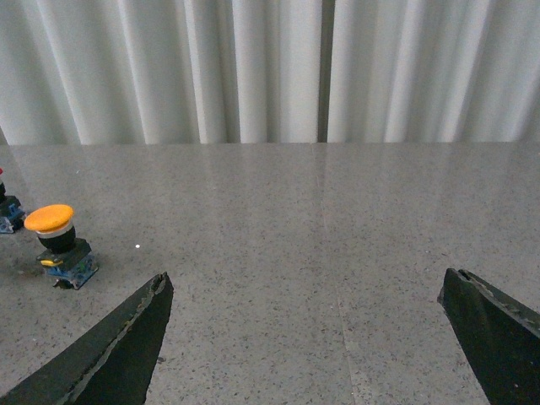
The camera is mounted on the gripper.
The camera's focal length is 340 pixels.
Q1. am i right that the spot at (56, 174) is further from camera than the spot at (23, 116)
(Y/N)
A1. N.

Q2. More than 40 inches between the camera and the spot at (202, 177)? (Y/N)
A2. N.

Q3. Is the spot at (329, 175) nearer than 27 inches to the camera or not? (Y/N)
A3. Y.

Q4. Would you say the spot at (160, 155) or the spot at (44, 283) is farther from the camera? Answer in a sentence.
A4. The spot at (160, 155) is further away.

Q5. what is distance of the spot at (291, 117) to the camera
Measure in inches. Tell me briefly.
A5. Approximately 26.7 inches.

